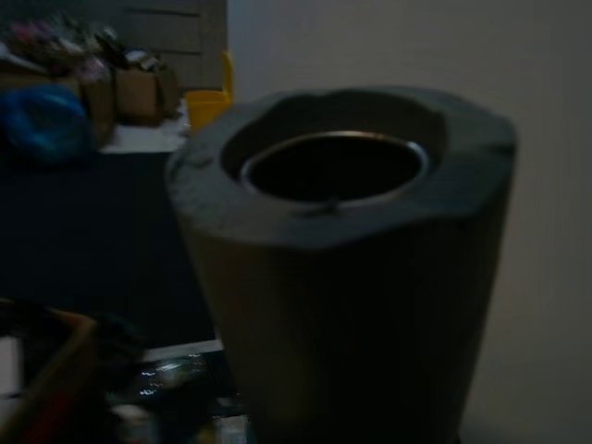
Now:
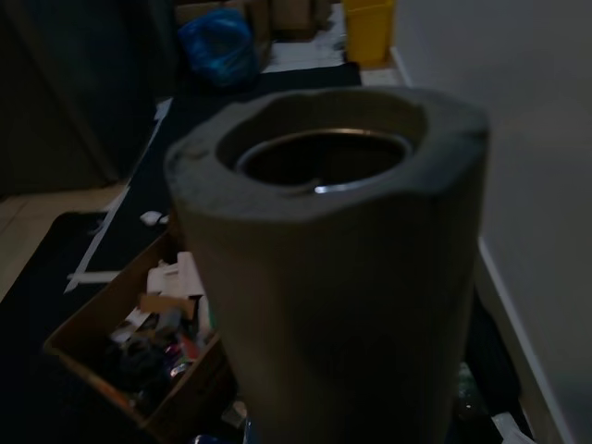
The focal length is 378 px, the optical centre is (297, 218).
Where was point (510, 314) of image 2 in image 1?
hidden
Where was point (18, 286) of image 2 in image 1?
out of view
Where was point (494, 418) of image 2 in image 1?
out of view
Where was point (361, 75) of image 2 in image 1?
hidden
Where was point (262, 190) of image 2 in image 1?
on the gripper
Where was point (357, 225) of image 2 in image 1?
on the gripper
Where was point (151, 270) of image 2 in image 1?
out of view
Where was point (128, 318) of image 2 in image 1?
out of view
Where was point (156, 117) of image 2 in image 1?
out of view
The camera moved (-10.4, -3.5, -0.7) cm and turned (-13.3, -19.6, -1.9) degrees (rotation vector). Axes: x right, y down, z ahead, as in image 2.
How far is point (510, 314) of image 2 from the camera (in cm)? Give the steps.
Same point in image 1: hidden, so can't triangulate
Depth ≈ 70.3 cm
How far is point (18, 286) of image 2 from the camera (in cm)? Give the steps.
Same point in image 1: out of view, so can't triangulate
Depth ≈ 102.6 cm
